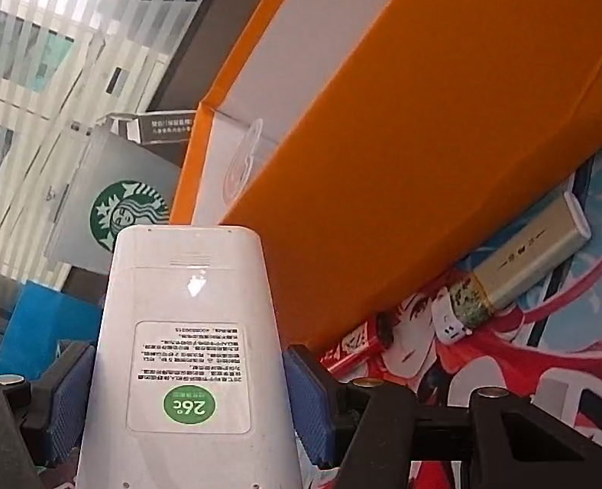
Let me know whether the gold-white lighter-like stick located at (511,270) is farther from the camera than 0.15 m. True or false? True.
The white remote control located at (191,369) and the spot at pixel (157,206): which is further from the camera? spot at pixel (157,206)
